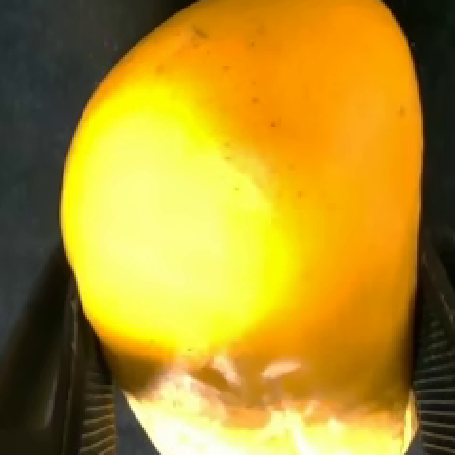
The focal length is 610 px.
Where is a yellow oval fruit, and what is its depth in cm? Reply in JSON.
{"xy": [241, 177], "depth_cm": 7.1}
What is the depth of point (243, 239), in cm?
7.4
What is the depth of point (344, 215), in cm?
7.5
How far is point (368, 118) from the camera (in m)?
0.073
